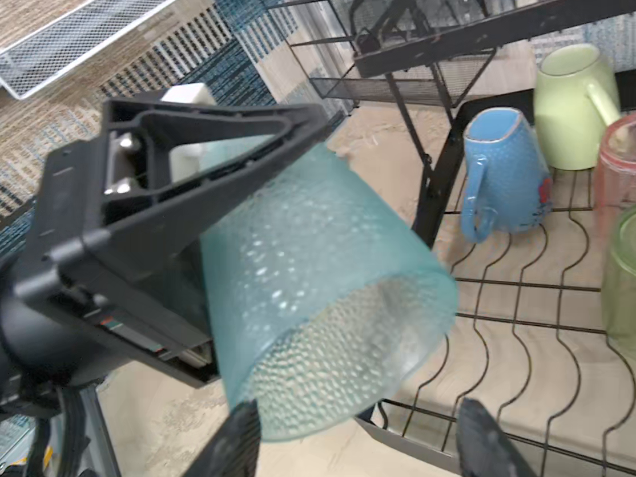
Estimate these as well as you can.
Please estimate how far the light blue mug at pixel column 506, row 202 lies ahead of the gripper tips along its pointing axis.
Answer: 288 millimetres
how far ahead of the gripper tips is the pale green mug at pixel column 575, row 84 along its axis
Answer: 326 millimetres
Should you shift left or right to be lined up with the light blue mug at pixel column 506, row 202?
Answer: right
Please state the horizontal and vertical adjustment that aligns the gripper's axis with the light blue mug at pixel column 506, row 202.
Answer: 148 millimetres right; 82 millimetres down
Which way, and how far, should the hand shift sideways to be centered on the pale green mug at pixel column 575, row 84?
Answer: 210 millimetres right
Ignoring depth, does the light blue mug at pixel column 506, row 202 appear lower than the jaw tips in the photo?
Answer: no
